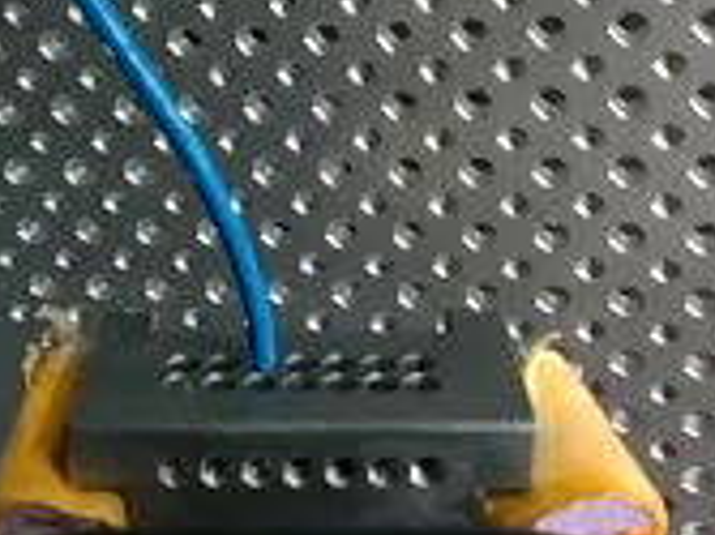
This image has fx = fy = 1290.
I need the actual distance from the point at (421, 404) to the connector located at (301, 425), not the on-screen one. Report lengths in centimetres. around 1 cm
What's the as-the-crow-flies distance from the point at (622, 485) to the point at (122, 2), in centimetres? around 27 cm
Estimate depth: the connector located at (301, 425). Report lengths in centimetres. around 11 cm
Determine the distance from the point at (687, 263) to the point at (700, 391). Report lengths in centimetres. around 4 cm
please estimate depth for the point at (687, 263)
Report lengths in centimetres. around 36 cm
